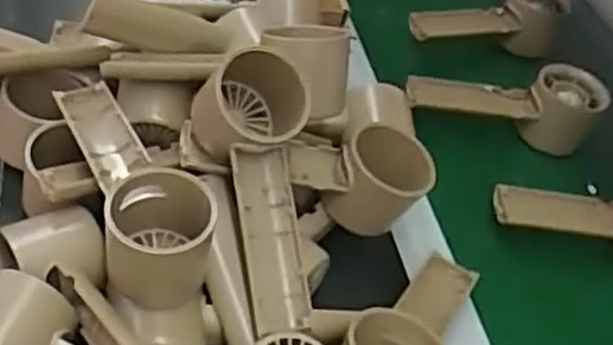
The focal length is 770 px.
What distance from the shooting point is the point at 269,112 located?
1.543ft

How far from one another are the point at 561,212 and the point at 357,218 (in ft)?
0.577

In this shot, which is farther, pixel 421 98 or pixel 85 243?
pixel 421 98

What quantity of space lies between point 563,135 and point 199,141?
0.355m

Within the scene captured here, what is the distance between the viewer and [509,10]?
2.489 ft

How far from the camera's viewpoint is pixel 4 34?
564mm

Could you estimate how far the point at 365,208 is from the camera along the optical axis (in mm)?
494

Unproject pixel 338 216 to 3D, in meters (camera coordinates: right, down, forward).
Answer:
(0.020, 0.028, 0.508)

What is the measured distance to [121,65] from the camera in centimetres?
48.3

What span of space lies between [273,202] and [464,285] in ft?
0.536

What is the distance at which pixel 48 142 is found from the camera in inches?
18.62

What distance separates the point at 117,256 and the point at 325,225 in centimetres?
14.6

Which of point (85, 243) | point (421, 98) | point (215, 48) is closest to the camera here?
point (85, 243)

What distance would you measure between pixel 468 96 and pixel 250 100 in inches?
9.70

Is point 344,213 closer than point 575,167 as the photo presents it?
Yes

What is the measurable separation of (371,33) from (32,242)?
1.686 ft

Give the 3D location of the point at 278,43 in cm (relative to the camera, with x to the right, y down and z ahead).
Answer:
(-1.7, -7.7, 45.5)

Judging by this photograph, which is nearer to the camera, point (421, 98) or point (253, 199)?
point (253, 199)

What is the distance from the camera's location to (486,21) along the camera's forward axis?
75.2 cm

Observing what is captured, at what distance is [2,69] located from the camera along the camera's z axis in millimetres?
485

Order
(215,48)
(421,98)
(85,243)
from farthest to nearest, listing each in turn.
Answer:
(421,98) > (215,48) > (85,243)

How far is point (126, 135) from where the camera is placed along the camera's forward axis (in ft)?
1.501

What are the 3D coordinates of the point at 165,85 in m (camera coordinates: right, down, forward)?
(-0.093, -0.057, 0.495)
